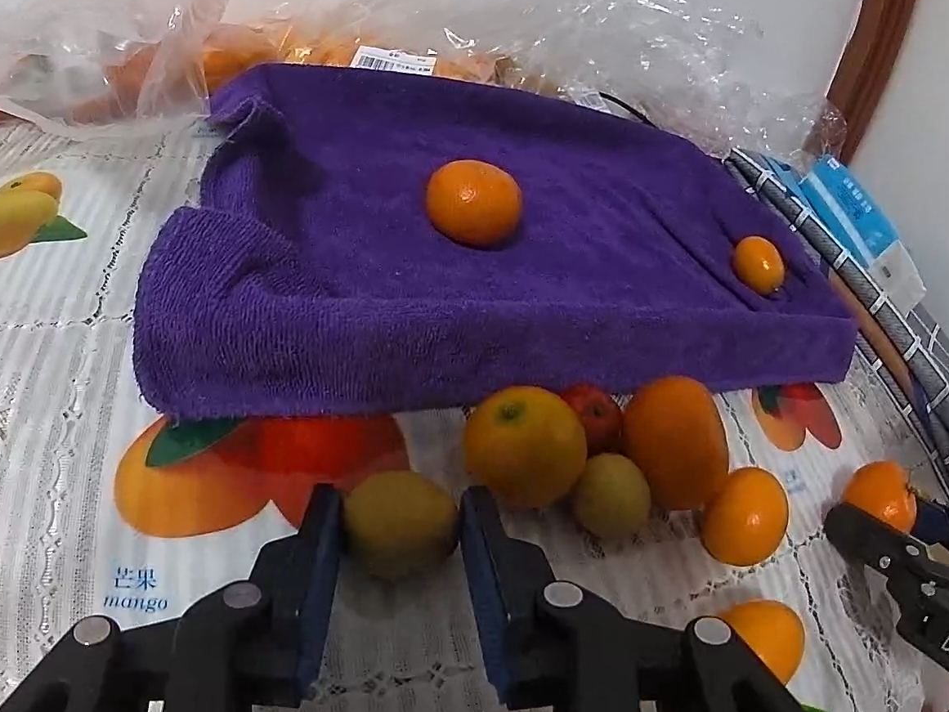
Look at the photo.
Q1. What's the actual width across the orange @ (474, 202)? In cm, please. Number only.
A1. 4.0

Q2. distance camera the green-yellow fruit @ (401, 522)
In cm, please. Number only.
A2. 10.8

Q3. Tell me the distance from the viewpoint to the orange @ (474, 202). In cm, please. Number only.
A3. 19.1

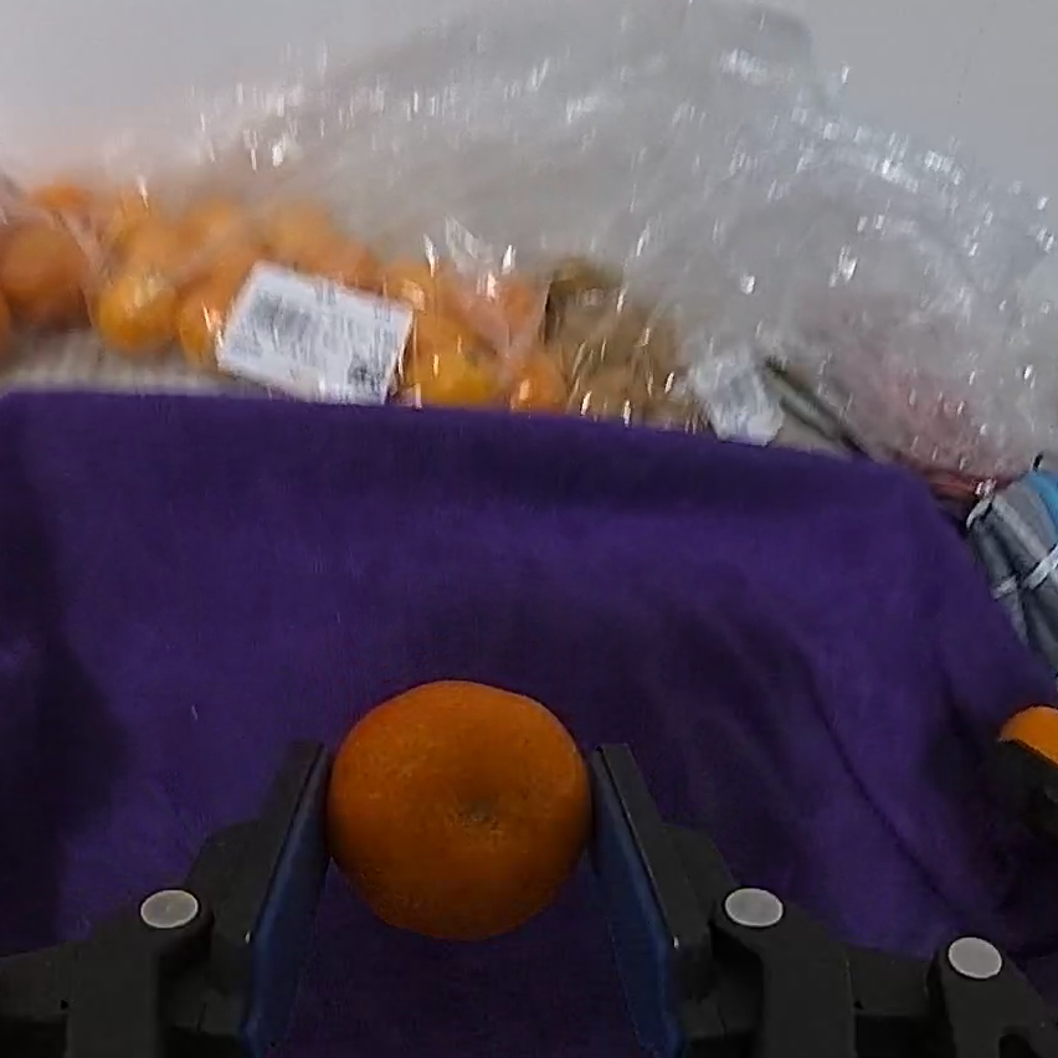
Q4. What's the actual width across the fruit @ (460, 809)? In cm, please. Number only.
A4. 3.8

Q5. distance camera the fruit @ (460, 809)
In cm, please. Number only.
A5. 10.1

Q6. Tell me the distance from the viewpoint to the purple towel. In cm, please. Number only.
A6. 17.4

